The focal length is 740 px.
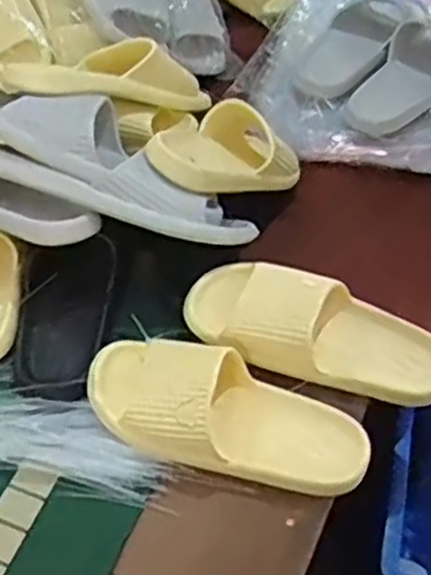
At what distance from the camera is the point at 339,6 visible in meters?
1.11

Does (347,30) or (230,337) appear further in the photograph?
(347,30)

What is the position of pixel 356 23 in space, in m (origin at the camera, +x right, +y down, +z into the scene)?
(0.212, -0.395, 1.104)

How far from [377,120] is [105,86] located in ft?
1.14

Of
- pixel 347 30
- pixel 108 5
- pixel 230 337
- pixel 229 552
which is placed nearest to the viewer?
pixel 229 552

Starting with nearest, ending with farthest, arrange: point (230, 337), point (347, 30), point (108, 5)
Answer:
point (230, 337), point (108, 5), point (347, 30)

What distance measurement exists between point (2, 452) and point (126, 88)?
1.382 feet

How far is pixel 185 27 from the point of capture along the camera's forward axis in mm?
1006

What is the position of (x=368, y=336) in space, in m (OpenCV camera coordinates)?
(0.152, 0.049, 0.735)

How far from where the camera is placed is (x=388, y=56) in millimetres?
1016

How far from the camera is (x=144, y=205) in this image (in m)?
0.73

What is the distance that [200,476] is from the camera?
674mm

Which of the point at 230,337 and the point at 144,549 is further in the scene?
the point at 230,337

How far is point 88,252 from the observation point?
0.77m

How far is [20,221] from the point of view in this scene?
76.3cm

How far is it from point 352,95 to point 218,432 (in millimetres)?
533

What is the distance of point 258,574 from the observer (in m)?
0.64

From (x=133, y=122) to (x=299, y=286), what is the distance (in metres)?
0.28

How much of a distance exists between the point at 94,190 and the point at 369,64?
1.558ft

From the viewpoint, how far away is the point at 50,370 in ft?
2.42

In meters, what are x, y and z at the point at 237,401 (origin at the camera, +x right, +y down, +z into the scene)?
(0.021, 0.107, 0.702)

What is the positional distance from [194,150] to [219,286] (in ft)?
0.51

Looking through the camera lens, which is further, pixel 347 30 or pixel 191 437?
pixel 347 30
